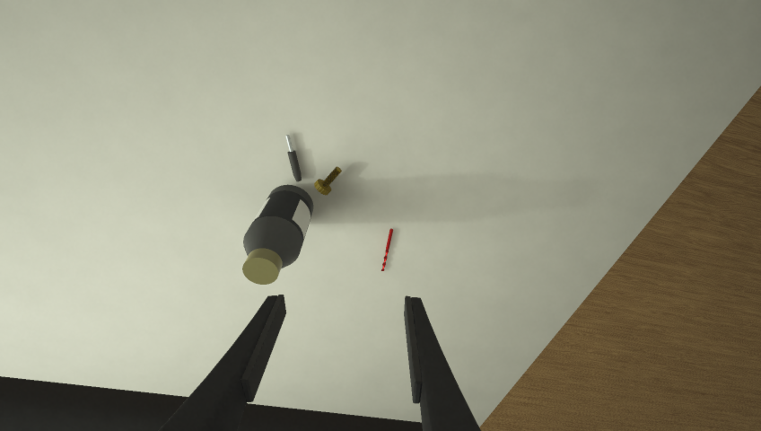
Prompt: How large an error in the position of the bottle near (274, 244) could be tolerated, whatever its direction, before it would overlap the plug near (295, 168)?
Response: Approx. 9 mm.

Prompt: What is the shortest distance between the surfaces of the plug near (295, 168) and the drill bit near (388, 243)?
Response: Approx. 121 mm.

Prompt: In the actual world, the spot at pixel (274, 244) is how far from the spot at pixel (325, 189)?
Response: Approx. 90 mm.

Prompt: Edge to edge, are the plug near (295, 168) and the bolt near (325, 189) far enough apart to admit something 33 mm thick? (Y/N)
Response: N.

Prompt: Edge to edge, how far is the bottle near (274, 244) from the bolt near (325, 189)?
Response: Approx. 19 mm.

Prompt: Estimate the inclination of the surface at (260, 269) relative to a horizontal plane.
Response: Approx. 0 deg.

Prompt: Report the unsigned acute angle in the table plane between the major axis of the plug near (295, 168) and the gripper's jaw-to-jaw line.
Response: Approx. 83 deg.

